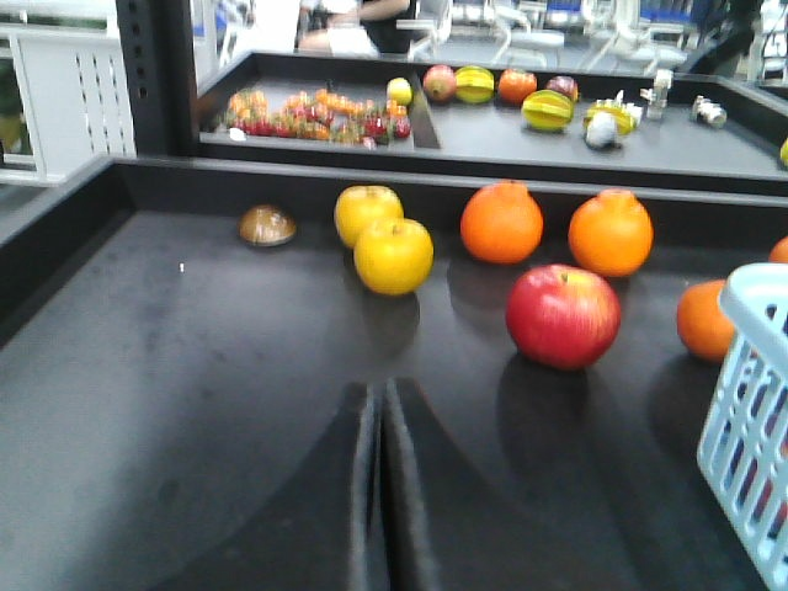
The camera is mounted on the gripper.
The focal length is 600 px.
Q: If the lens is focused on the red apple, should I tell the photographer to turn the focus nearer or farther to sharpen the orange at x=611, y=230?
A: Nearer
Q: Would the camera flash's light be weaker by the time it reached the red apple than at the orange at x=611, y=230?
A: Yes
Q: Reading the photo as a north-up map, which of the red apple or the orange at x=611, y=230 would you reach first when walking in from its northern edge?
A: The red apple
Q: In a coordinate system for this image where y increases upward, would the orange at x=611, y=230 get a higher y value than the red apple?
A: No
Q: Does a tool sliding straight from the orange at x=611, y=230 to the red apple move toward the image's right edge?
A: No
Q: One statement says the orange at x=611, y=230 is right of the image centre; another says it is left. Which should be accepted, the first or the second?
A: The first
